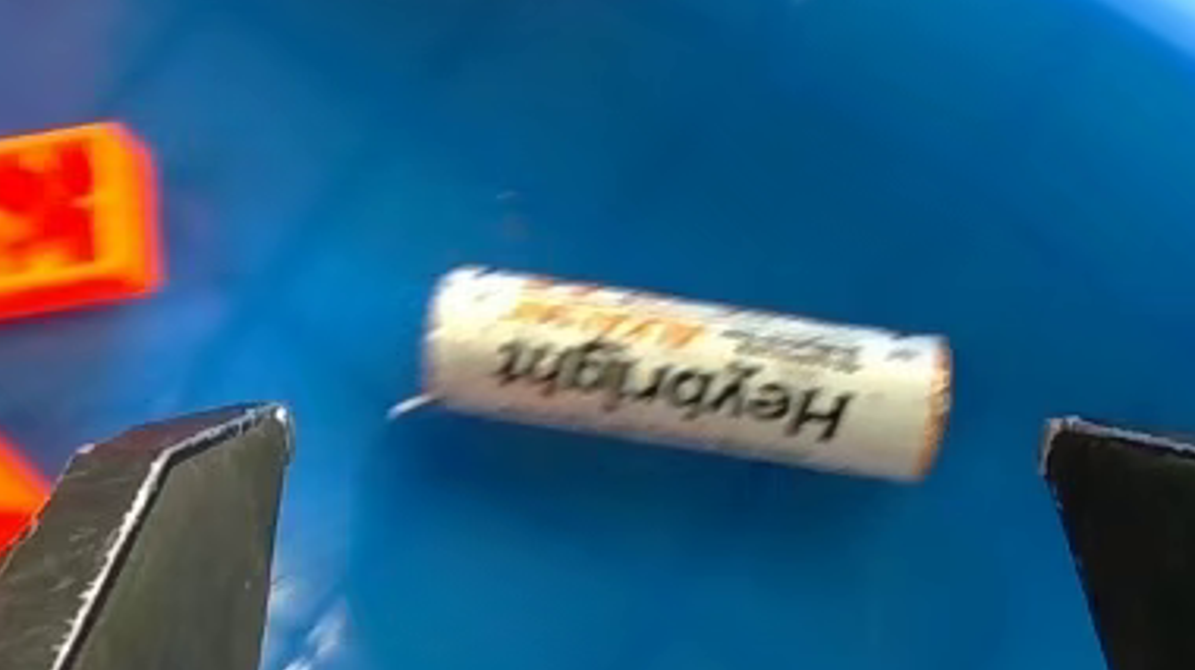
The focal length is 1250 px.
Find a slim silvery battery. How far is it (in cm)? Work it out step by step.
Position in the image: (680, 372)
Edges: (422, 340), (946, 408)
Size in pixels = sqrt((946 - 422)^2 + (408 - 340)^2) = 528 px
Real size ≈ 4.9 cm
Distance = focal length * real size / size in pixels = 1250 * 4.9 / 528 = 11.6 cm
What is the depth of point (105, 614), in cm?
6.7
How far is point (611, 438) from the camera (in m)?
0.12
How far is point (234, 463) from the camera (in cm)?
9.3
